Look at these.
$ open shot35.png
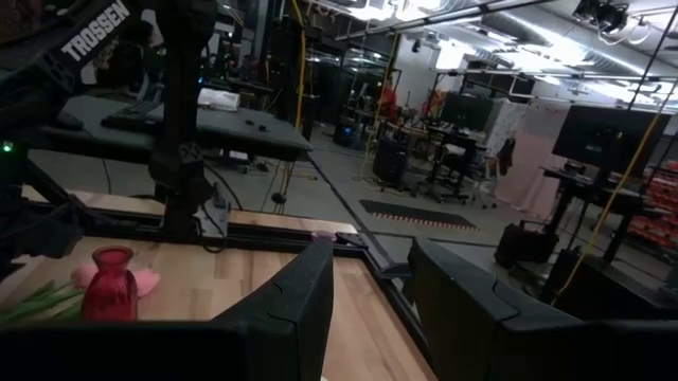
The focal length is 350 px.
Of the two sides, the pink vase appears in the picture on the left.
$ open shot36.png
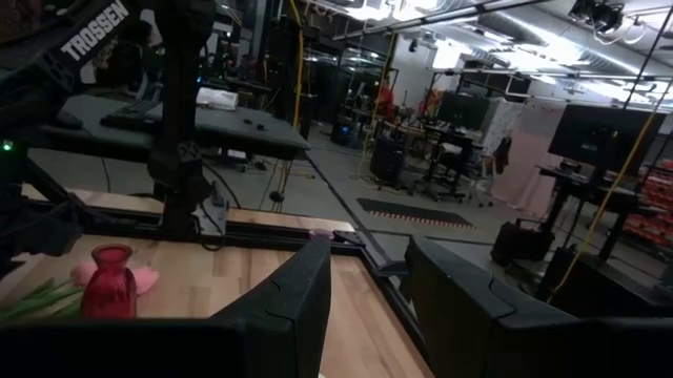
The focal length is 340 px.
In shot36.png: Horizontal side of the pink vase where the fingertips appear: right
